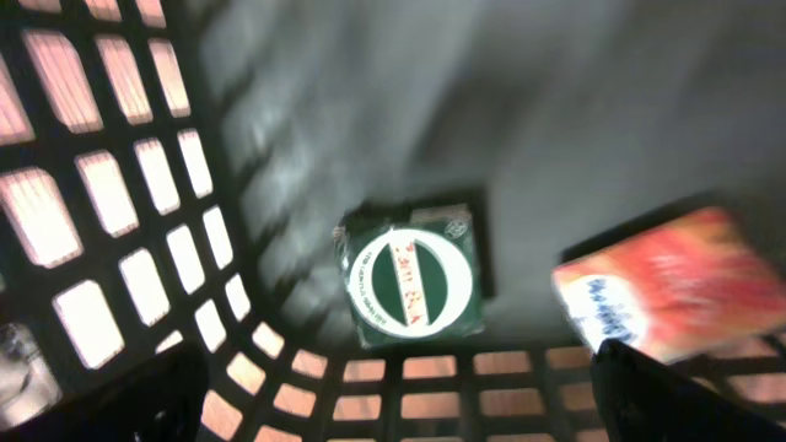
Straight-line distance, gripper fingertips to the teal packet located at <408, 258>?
8.7 centimeters.
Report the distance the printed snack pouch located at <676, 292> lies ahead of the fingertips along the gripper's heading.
6.1 centimeters.
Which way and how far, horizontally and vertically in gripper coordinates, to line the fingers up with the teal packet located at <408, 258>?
Right by 0.6 centimeters, down by 2.2 centimeters.
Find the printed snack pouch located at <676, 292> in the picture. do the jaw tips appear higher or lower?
Lower.
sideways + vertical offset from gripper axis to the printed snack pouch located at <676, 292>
Right by 11.4 centimeters, down by 2.4 centimeters.
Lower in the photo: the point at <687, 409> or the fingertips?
The point at <687, 409>.
